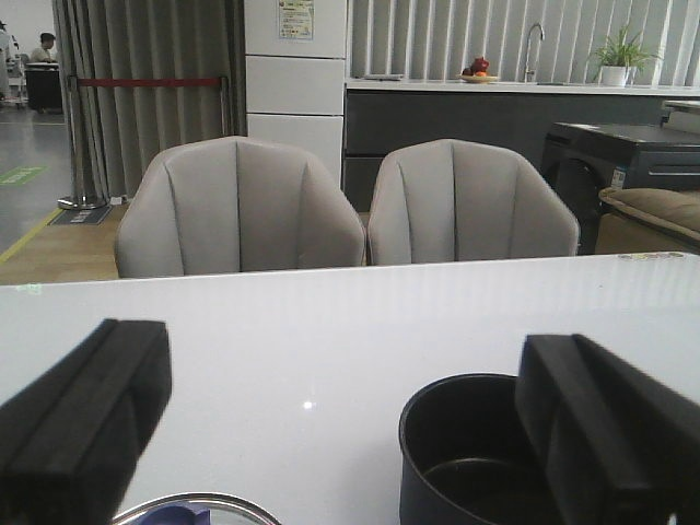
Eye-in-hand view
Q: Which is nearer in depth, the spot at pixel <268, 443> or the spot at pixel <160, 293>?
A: the spot at pixel <268, 443>
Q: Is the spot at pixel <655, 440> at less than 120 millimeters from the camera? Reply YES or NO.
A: YES
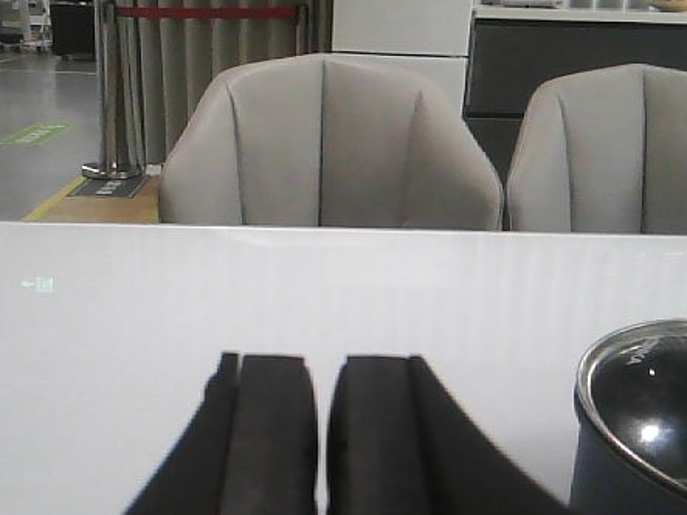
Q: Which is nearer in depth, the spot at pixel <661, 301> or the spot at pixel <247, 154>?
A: the spot at pixel <661, 301>
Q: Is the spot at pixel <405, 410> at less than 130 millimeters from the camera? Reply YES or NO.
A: YES
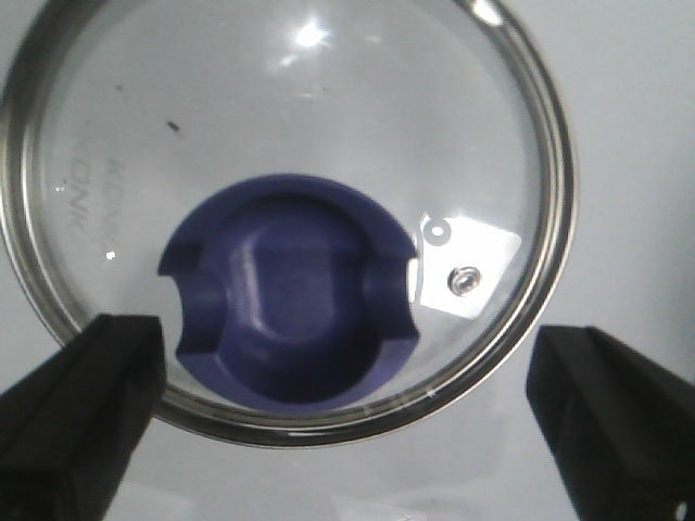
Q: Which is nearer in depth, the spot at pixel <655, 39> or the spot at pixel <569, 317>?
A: the spot at pixel <655, 39>
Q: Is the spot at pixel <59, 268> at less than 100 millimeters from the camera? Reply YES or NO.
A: NO
